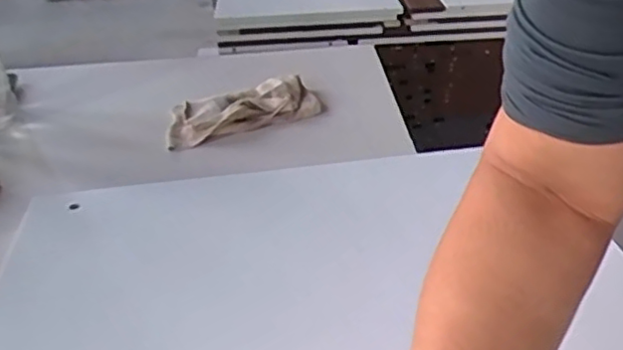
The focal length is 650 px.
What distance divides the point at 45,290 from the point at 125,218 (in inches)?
4.19

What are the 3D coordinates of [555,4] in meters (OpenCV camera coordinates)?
(0.109, -0.076, 0.290)

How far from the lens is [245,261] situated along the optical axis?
73.6 cm

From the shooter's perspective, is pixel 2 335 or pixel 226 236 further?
pixel 226 236

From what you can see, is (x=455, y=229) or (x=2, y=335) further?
(x=2, y=335)

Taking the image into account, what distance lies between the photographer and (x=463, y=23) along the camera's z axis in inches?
86.30

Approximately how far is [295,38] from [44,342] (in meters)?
1.48

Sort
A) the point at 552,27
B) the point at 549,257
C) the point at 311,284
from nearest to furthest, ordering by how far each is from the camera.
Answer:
the point at 552,27, the point at 549,257, the point at 311,284

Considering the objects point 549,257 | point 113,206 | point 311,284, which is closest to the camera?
point 549,257

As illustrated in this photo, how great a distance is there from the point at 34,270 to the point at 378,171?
37.6cm

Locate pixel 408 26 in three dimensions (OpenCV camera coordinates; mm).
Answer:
(317, -485, 2117)

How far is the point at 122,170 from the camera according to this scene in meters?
0.81

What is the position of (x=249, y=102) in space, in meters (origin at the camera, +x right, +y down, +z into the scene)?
(-0.084, -0.098, 0.878)

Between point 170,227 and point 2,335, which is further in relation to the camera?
point 170,227

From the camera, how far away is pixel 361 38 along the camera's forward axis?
206.1cm

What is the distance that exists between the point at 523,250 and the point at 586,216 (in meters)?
0.05

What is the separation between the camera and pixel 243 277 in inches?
29.20

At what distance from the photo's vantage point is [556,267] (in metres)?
0.34

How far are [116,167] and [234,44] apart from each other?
1294mm

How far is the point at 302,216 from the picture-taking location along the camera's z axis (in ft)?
2.43

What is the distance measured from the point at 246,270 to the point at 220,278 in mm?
31

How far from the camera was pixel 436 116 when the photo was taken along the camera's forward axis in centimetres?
219.5

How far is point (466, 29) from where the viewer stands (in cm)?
219.3
